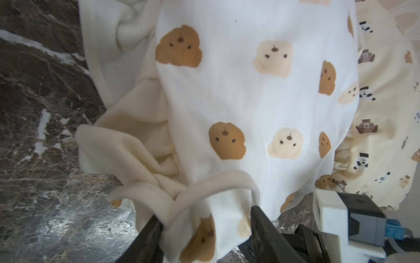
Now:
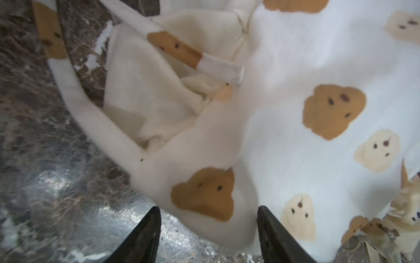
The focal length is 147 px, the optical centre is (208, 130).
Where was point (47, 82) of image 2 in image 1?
[7, 178]
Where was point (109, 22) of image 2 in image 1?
[43, 110]
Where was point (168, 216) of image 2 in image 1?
hidden
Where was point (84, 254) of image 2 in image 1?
out of view
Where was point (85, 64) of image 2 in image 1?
[34, 151]
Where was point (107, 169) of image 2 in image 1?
[80, 223]
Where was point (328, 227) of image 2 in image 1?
[265, 207]
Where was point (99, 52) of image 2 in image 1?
[43, 138]
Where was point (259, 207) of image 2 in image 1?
on the gripper
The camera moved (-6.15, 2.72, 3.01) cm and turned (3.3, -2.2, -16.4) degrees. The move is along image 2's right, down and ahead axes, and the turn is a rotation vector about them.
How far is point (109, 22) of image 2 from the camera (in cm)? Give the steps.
Same point in image 1: (43, 110)
Lens distortion: small, but non-square pixels can throw off triangulation
Depth ≈ 11.4 cm
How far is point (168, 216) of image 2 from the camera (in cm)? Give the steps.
Same point in image 1: hidden, so can't triangulate
Depth ≈ 14.1 cm
